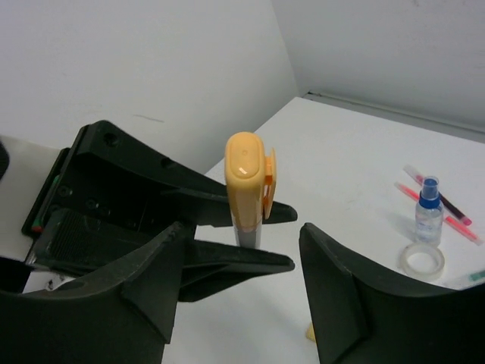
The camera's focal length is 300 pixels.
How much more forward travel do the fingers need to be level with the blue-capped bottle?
approx. 13.7 centimeters
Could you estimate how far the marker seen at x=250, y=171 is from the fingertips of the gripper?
approx. 5.6 centimeters
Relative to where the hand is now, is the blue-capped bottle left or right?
right
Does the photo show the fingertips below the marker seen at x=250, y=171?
yes
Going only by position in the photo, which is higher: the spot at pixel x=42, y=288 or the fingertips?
the fingertips
